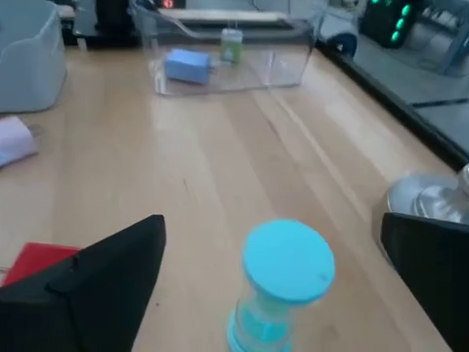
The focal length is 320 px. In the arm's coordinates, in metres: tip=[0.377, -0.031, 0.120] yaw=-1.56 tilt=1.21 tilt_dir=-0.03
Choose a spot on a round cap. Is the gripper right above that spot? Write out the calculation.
Round cap: pixel (289, 268)
Going straight down, the gripper lands at: (261, 291)
Offset right in the picture ≈ 0.013 m
Offset up in the picture ≈ 0.011 m
Picture right, in the arm's axes = (cos(yaw), sin(yaw)) = (cos(-1.56), sin(-1.56)) = (0.011, -1.000)
Picture up, in the arm's axes = (-sin(yaw), cos(yaw)) = (1.000, 0.011)
Move = offset right × picture right + offset up × picture up = 0.013 × (0.011, -1.000) + 0.011 × (1.000, 0.011) = (0.011, -0.013) m
Goal = tip + move = (0.377, -0.031) + (0.011, -0.013) = (0.388, -0.044) m
Distance to move = √(0.011² + (-0.013)²) = 0.017 m
Lined up (within 0.02 m)? 0.017 < 0.02, so yes
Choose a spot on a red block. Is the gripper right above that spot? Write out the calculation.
Red block: pixel (39, 254)
Going straight down, the gripper lands at: (261, 291)
Offset right in the picture ≈ -0.138 m
Offset up in the picture ≈ 0.051 m
Picture right, in the arm's axes = (cos(yaw), sin(yaw)) = (cos(-1.56), sin(-1.56)) = (0.011, -1.000)
Picture up, in the arm's axes = (-sin(yaw), cos(yaw)) = (1.000, 0.011)
Move = offset right × picture right + offset up × picture up = -0.138 × (0.011, -1.000) + 0.051 × (1.000, 0.011) = (0.049, 0.139) m
Goal = tip + move = (0.377, -0.031) + (0.049, 0.139) = (0.426, 0.108) m
Distance to move = √(0.049² + 0.139²) = 0.147 m
Lined up (within 0.02 m)? 0.147 ≥ 0.02, so no
